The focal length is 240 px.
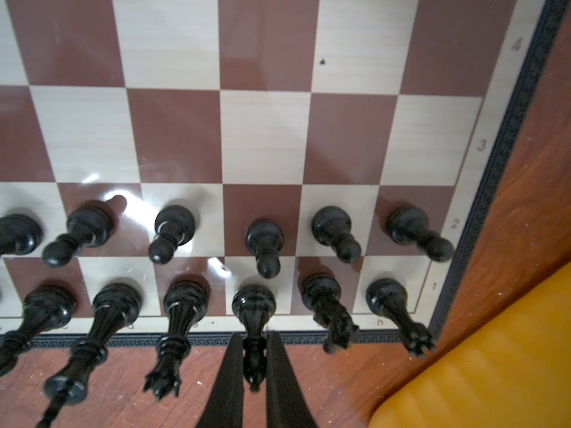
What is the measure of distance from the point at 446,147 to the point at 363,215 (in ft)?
0.126

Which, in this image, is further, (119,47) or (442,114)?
(442,114)

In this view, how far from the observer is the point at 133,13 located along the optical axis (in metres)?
0.067

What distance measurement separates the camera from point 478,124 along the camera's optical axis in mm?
100

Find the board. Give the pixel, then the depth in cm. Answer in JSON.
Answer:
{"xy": [259, 140], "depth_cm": 8.7}

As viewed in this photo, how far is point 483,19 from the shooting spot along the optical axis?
0.285ft

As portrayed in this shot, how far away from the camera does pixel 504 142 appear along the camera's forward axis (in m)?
0.105

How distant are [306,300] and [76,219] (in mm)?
98

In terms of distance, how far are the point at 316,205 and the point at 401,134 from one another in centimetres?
4.0

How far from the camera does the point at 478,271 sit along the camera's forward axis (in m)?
0.151

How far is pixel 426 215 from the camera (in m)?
0.106

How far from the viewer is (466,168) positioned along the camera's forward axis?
107 mm

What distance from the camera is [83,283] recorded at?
0.318 feet

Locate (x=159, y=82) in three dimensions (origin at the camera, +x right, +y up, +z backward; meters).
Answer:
(-0.042, 0.041, -0.075)

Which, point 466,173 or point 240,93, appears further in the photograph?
point 466,173

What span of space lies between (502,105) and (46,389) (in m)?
0.180

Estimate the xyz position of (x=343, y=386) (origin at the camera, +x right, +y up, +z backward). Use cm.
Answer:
(3.8, -11.0, -17.3)

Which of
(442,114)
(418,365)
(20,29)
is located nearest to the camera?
(20,29)
